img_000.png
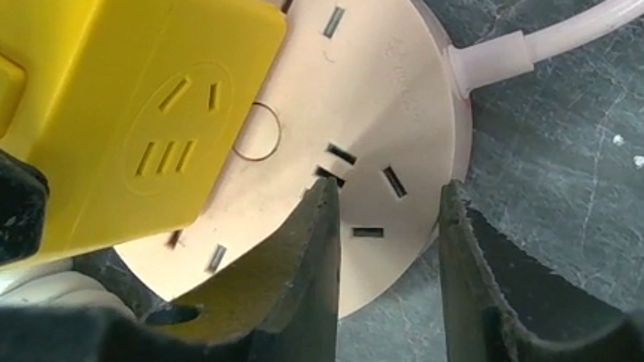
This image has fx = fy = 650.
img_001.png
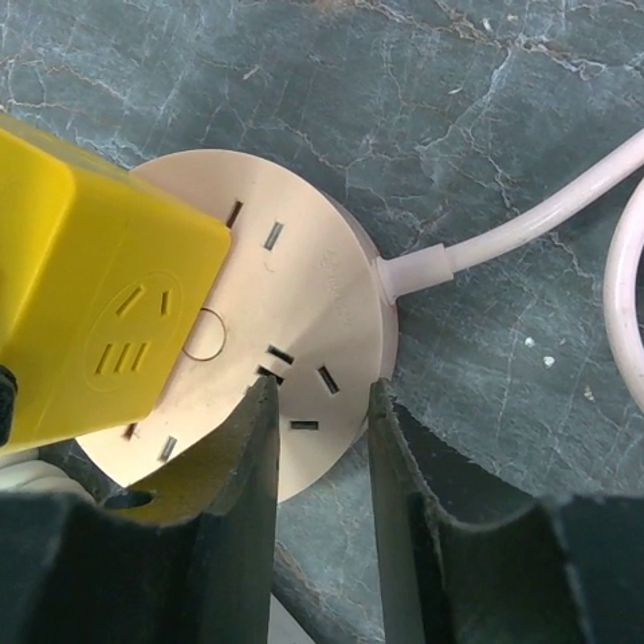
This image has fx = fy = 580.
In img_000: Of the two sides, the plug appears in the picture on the left.
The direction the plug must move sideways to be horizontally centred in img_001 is right.
